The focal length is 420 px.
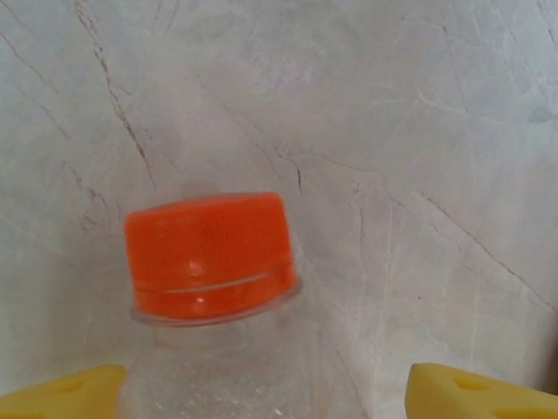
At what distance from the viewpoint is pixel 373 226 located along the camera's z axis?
0.122 metres

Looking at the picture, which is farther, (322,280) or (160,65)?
(322,280)

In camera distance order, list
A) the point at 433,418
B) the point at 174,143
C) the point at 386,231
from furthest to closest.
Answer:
the point at 386,231 > the point at 174,143 > the point at 433,418

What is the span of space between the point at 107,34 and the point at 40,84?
0.060 ft

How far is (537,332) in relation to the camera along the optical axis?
15.1 centimetres

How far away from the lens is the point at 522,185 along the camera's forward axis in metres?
0.142

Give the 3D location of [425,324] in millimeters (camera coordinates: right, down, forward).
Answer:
(47, 36, 133)

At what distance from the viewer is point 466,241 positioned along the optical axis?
0.135 meters

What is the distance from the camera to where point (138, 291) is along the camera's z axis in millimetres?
88

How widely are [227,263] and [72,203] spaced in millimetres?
39

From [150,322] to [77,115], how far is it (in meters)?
0.051

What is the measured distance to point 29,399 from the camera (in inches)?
2.73

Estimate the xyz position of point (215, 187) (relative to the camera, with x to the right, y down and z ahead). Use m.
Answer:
(-0.016, -0.005, 0.105)

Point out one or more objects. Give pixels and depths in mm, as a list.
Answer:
- orange cap [208, 253]: 83 mm

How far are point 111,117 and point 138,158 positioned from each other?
11 millimetres

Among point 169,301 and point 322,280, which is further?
point 322,280

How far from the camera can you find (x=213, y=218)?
3.30 inches

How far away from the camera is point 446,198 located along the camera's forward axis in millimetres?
131
